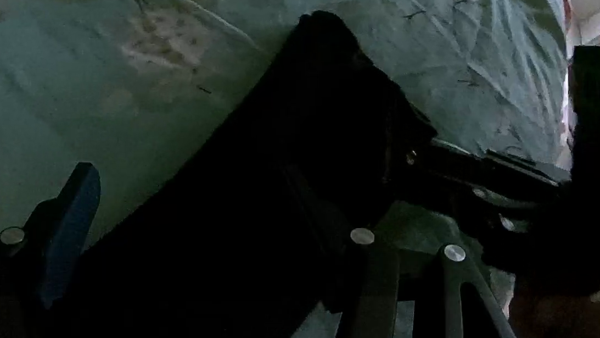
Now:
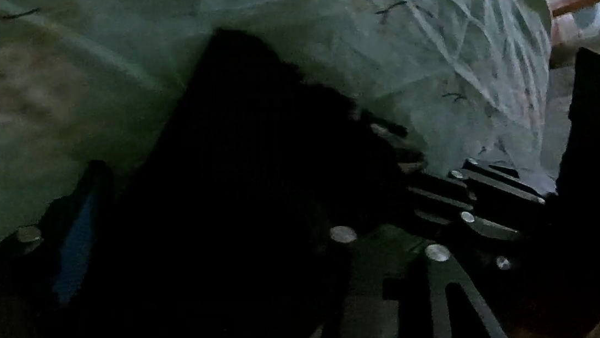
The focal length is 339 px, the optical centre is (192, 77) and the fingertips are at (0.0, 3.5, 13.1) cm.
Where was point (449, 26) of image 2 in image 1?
[462, 31]
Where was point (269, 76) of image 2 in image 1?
[337, 45]
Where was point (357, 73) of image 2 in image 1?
[390, 56]
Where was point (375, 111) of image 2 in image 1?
[403, 84]
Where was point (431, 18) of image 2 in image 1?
[446, 25]
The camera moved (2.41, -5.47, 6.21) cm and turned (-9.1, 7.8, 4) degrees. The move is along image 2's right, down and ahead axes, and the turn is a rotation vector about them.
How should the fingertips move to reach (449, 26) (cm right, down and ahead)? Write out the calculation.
Same point in image 1: (462, 31)
Lens distortion: too large to triangulate
Depth ≈ 16.9 cm
Right of the camera ≈ 16.5 cm
Down from the camera ≈ -3.3 cm
Offset = (right, down, depth) - fingertips = (16.5, -3.3, 16.9) - (0.0, 3.5, 13.1) = (16.5, -6.8, 3.8) cm
Is that point where the fingertips would close? no
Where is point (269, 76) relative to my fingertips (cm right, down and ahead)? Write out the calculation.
Same point in image 1: (337, 45)
Lens distortion: small
Without the rotation = (337, 45) rotated by (9.1, -7.8, -4) degrees = (284, -16)
Parallax in y = -16 - 76 = -92 px
Pixels from centre = -16 - 77 = -93 px
Depth = (focal length · move down - pixels from centre · move ahead) / parallax = (339 · (-5.47) - (-93) · 6.21) / (-92) = (-1854.33 - (-577.53)) / (-92) = -1276.8 / (-92) = 13.9 cm
Right of the camera = (x - centre x) · depth / focal length = (269 - 192) · 13.9 / 339 = 3.2 cm
Down from the camera = (y - centre y) · depth / focal length = (76 - 77) · 13.9 / 339 = 0.0 cm
Offset = (right, down, depth) - fingertips = (3.2, 0.0, 13.9) - (0.0, 3.5, 13.1) = (3.2, -3.5, 0.8) cm
Is that point where the fingertips would close? no
